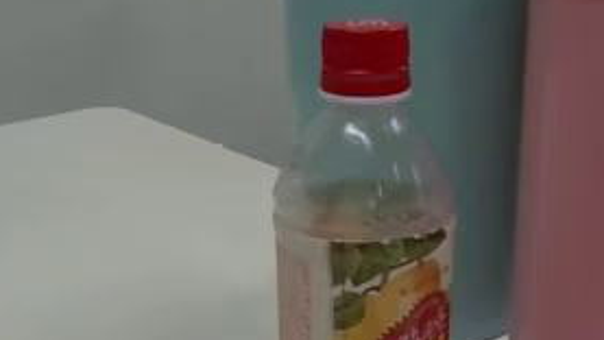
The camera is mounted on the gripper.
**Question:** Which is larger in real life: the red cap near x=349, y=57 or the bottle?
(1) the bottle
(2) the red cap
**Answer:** 1

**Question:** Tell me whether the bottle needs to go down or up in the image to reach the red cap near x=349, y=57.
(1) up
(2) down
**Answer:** 1

